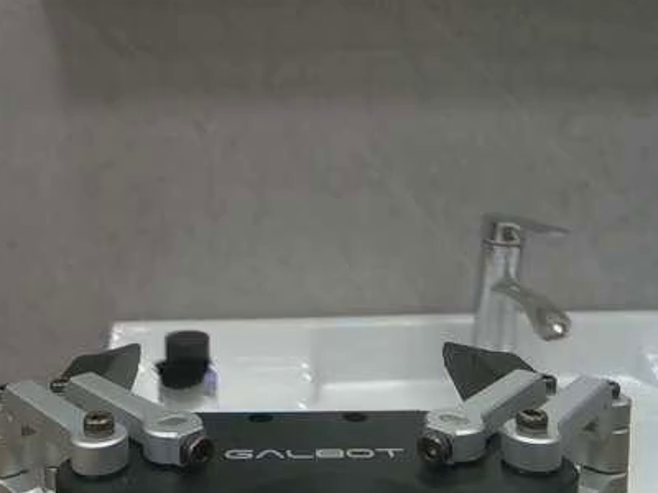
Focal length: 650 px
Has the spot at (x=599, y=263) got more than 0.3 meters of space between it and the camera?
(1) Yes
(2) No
1
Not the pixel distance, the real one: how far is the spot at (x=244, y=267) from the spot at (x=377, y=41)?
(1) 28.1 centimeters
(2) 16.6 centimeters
1
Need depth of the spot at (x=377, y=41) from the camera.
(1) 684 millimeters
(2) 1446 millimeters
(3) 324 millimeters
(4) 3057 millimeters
1
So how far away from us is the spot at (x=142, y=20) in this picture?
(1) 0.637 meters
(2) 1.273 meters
1
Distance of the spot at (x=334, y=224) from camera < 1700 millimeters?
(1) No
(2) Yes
2
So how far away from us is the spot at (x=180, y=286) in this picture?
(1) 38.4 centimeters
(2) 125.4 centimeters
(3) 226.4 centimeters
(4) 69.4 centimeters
4
